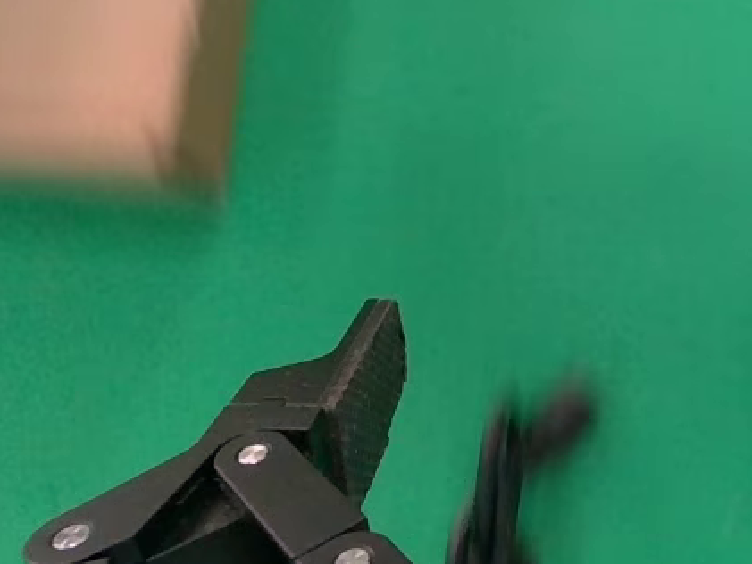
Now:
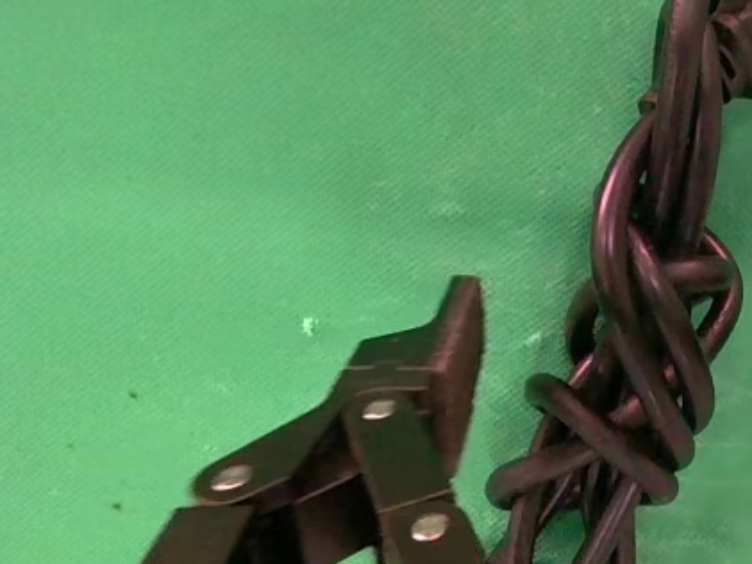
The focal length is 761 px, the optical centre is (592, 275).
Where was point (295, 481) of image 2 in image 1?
on the gripper
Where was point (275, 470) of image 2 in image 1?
on the gripper
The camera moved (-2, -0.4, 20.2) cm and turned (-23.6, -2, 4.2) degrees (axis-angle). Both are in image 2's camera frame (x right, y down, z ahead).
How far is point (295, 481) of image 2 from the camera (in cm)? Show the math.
Match in image 1: it moves with the camera, so can't triangulate
Depth ≈ 10.3 cm
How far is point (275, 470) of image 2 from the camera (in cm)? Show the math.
Match in image 1: it moves with the camera, so can't triangulate
Depth ≈ 10.3 cm
